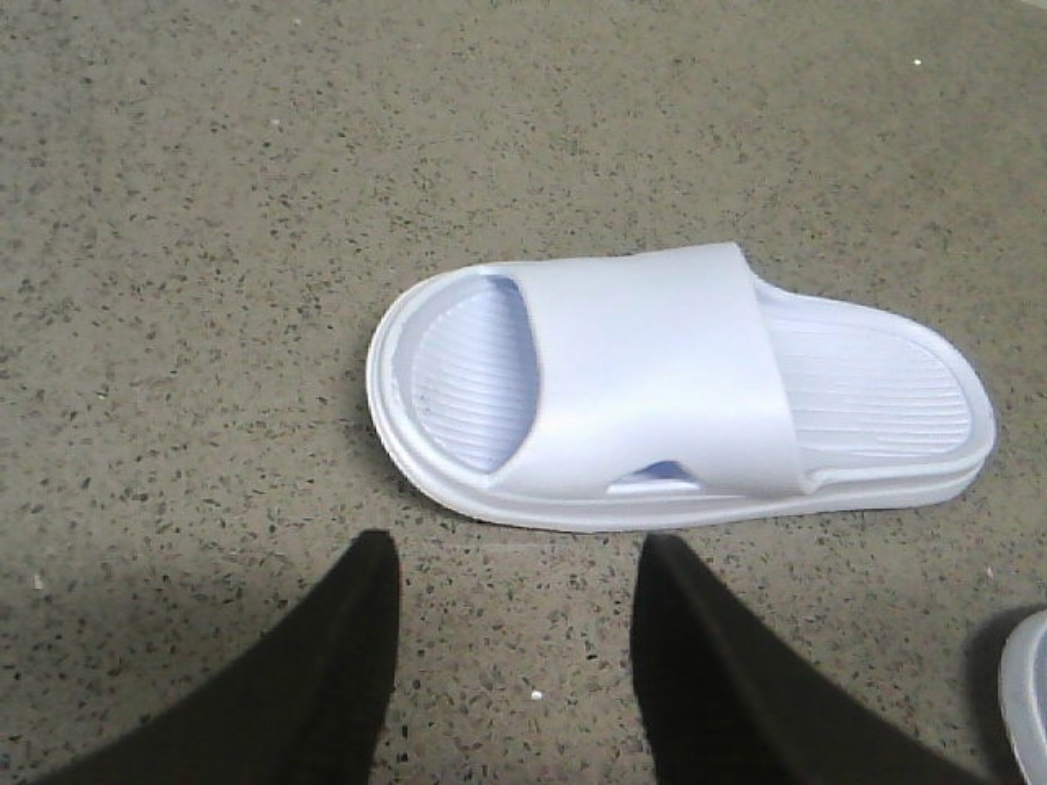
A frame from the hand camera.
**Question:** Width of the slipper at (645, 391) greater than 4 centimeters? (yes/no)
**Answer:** Yes

